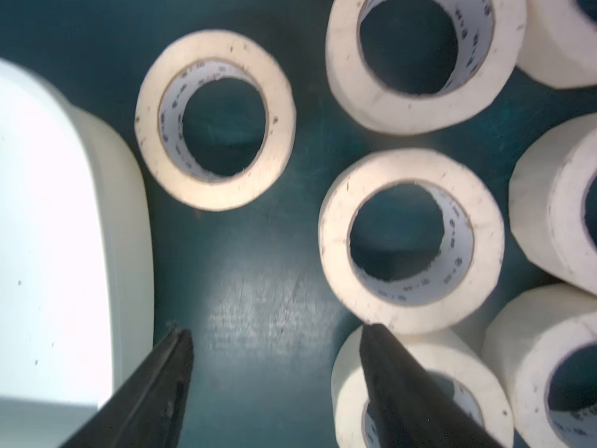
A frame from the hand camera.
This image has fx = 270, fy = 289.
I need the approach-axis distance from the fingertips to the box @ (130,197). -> 0.113 m.
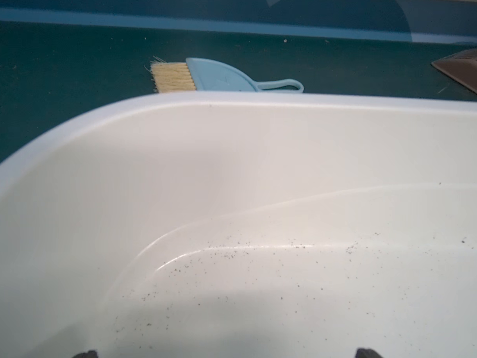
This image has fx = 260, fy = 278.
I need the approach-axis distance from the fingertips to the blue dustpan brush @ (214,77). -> 0.225 m.
